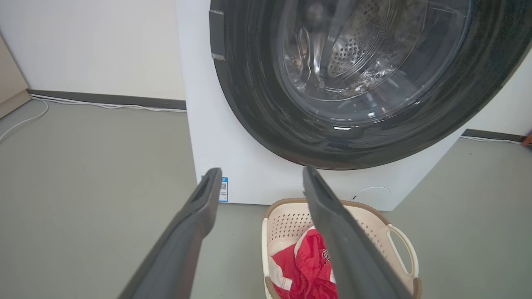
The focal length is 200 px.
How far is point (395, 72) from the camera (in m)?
0.39
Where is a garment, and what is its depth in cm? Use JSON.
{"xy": [301, 275], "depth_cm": 43.2}
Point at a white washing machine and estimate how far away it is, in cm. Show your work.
Location: (338, 85)
Endpoints: (186, 105), (483, 105)
Apparent size = 483 − 186 = 297 px
Physical size ≈ 56.9 cm
Distance from the camera = focal length × physical size / apparent size = 200 × 56.9 / 297 = 38.3 cm
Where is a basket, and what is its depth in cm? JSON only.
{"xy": [287, 221], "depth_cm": 50.1}
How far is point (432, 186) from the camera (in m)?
0.74
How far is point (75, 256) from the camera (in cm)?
46.4
